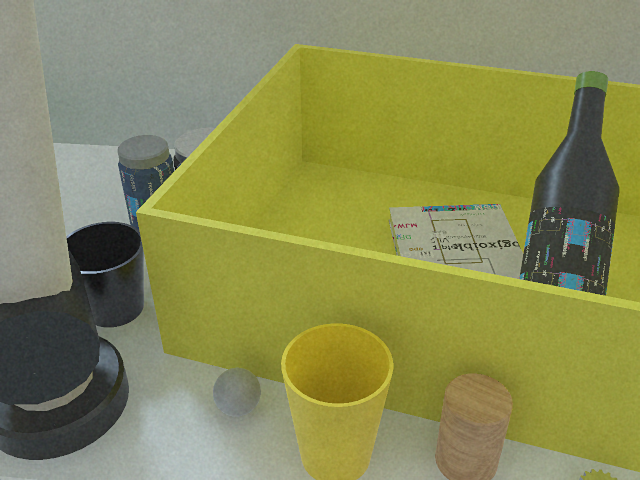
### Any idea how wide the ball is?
about 4.1 cm

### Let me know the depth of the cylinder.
about 51.9 cm

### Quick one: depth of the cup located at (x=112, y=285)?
about 67.2 cm

